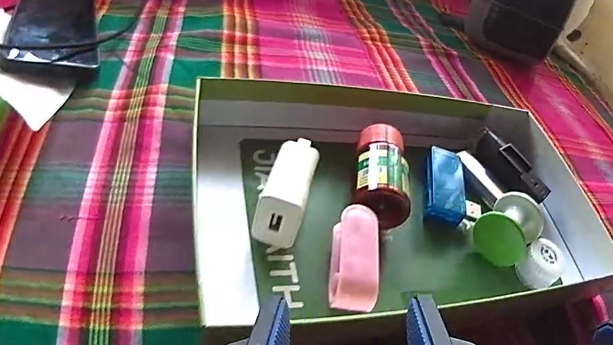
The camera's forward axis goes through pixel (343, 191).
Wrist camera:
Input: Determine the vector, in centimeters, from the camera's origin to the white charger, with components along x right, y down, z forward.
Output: (-2.5, -0.4, 18.1)
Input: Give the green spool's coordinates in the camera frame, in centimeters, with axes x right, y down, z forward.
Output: (8.7, 2.1, 21.9)
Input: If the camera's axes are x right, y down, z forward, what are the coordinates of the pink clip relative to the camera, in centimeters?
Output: (0.6, 2.5, 18.1)
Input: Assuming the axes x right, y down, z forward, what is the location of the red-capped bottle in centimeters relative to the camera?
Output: (1.9, -1.2, 21.5)
